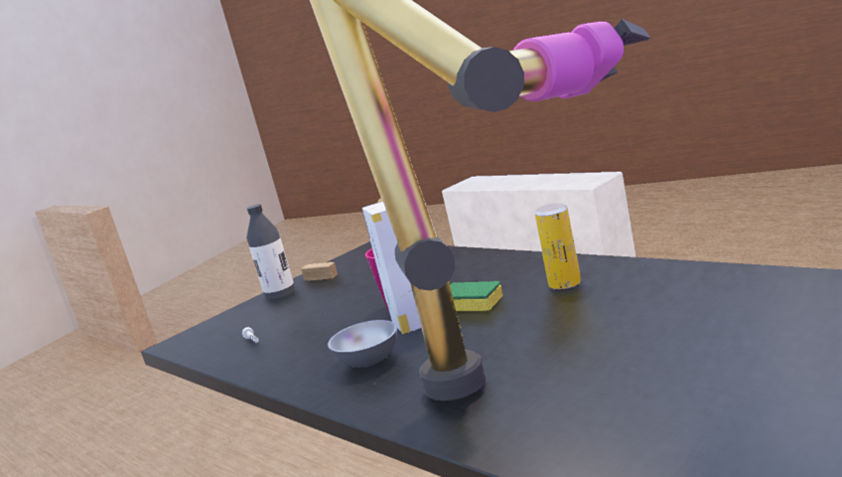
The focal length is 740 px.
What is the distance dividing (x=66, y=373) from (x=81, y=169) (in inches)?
57.38

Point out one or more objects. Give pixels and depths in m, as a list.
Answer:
- block [319,271]: 1.548 m
- can [557,246]: 1.165 m

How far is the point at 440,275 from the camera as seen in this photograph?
0.890 meters

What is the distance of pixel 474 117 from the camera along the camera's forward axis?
5188 mm

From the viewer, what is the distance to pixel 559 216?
1.152 m

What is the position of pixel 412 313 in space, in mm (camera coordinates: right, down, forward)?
(-13, 119, 1169)

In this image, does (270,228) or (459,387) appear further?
(270,228)

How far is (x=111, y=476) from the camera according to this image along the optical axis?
2700 millimetres

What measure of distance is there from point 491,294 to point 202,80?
16.348 ft

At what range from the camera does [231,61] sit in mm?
5941

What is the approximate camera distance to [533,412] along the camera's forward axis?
85.8 centimetres

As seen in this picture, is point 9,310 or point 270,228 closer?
point 270,228

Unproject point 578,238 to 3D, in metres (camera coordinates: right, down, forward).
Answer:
(0.530, 0.002, 2.491)

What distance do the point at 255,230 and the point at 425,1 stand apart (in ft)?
12.934

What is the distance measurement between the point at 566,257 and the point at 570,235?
37mm

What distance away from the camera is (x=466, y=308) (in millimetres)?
1199

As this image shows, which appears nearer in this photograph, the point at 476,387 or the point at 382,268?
the point at 476,387

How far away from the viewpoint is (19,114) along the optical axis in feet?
14.457
